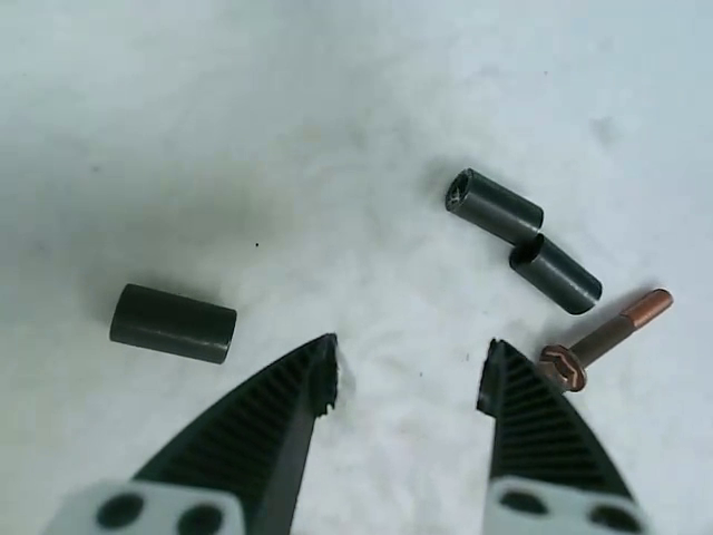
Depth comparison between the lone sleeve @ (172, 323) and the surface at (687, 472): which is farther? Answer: The surface at (687, 472).
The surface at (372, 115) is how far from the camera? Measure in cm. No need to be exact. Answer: 18 cm.
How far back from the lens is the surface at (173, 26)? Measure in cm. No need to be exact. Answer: 16 cm.
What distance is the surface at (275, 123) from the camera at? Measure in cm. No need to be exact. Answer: 17 cm.
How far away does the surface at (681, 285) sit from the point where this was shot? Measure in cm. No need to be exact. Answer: 23 cm.
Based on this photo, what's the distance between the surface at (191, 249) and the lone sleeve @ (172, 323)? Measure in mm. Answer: 27 mm.
